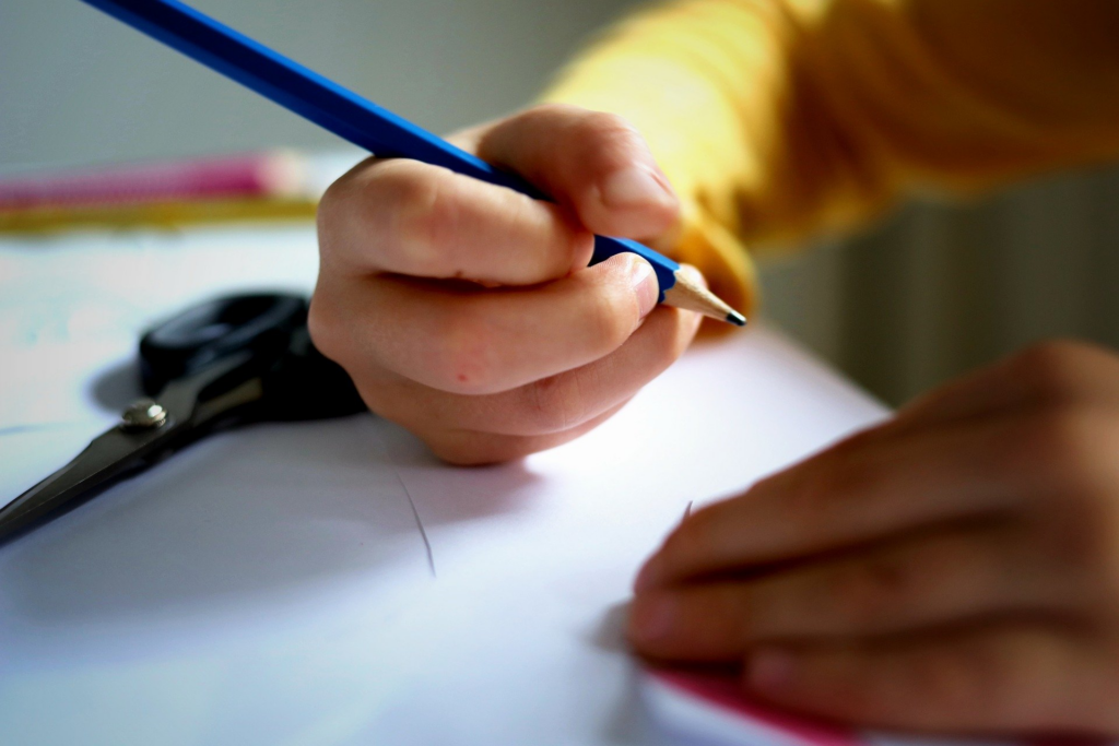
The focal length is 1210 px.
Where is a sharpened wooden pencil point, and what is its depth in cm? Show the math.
Pixel: (701, 299)
Edges: (672, 285), (745, 323)
Size in pixels = sqrt((745 - 672)**2 + (323 - 285)**2) = 82 px
Real size ~ 1.4 cm
Depth = focal length * real size / size in pixels = 1210 * 1.4 / 82 = 20.7 cm
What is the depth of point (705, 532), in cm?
17.5
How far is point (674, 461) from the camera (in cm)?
22.9
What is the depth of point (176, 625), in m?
0.18
